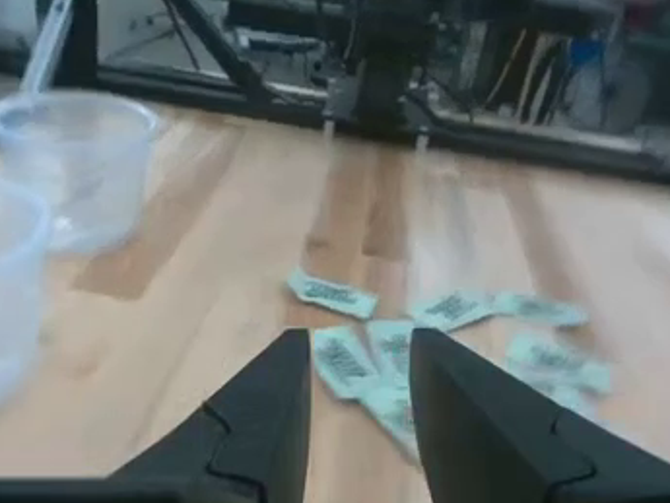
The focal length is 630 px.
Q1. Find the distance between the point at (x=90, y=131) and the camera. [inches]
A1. It's roughly 17.4 in from the lens.

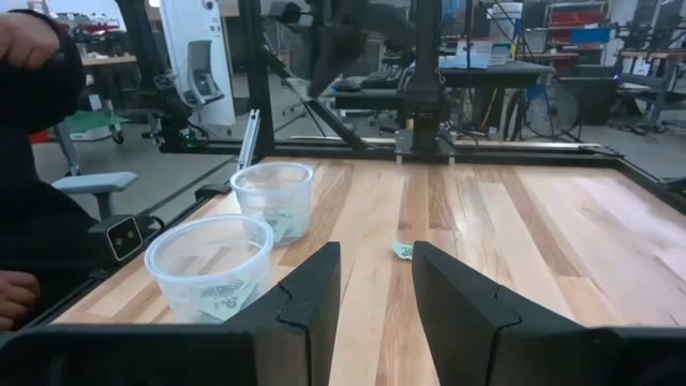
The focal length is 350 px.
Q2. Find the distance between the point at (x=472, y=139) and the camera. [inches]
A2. It's roughly 32.1 in from the lens.

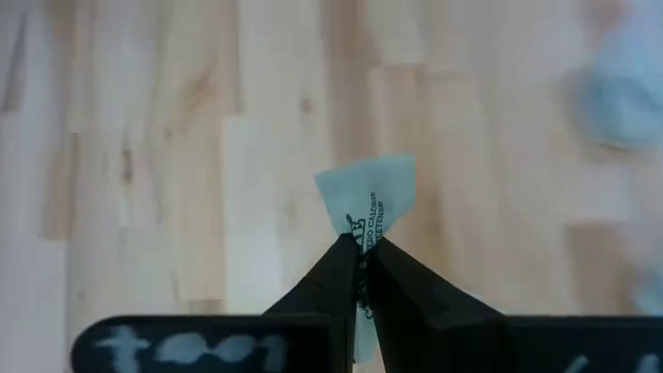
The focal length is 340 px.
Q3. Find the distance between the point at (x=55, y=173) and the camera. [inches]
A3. It's roughly 11.3 in from the lens.

